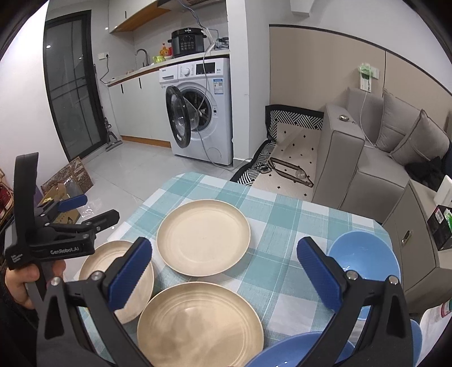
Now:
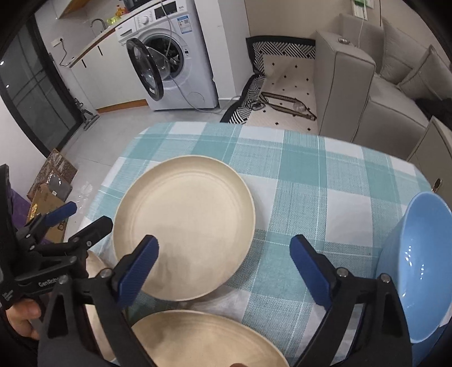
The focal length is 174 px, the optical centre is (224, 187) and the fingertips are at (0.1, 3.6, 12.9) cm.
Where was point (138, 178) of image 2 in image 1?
[178, 207]
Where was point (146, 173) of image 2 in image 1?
[184, 205]
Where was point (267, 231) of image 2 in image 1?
[255, 249]
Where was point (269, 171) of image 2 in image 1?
[262, 218]
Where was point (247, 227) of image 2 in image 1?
[244, 245]
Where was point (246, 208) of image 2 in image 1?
[245, 235]
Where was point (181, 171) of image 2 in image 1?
[209, 208]
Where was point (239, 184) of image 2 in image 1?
[244, 221]
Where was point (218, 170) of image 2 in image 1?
[232, 211]
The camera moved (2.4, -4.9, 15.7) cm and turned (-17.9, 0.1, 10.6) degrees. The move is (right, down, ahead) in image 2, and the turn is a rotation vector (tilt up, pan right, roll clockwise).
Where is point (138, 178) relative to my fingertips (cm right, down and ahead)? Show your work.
Same point in image 1: (178, 207)
Lens distortion: too large to triangulate
Depth by eye ≈ 25.0 cm
Right of the camera ≈ -13.5 cm
Down from the camera ≈ -1.4 cm
Offset = (right, down, depth) − fingertips = (-13.5, -1.4, 25.0) − (0.1, 3.6, 12.9) = (-13.6, -5.0, 12.1) cm
Would closing now pinch that exact spot? no
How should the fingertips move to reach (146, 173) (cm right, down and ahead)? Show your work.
Same point in image 1: (184, 205)
Lens distortion: too large to triangulate
Depth by eye ≈ 25.4 cm
Right of the camera ≈ -12.2 cm
Down from the camera ≈ -2.2 cm
Offset = (right, down, depth) − fingertips = (-12.2, -2.2, 25.4) − (0.1, 3.6, 12.9) = (-12.3, -5.8, 12.5) cm
Would closing now pinch that exact spot? no
